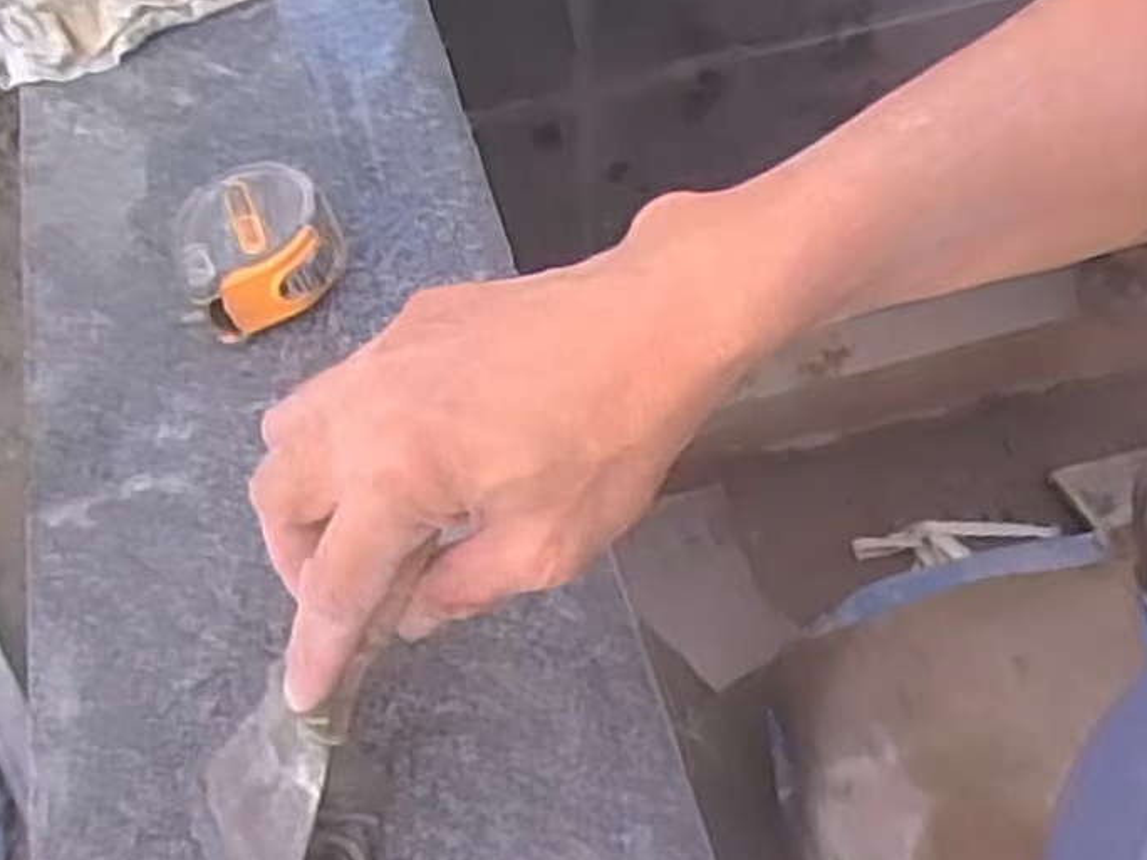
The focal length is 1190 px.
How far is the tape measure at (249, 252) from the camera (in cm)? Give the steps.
Endpoints: (183, 284), (334, 215)
True span ≈ 7.3 cm
Span in pixels = √((334 − 183)² + (284 − 215)²) = 166 px
Depth = focal length × true span ÷ span in pixels = 1190 × 7.3 ÷ 166 = 52.3 cm
